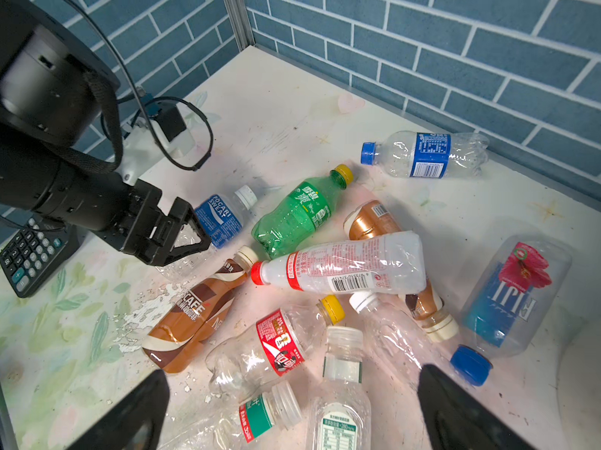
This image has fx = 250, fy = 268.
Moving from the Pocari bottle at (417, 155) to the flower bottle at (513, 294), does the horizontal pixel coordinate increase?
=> yes
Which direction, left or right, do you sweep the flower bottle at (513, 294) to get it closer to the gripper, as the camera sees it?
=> left
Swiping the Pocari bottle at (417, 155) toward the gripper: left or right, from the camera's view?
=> left
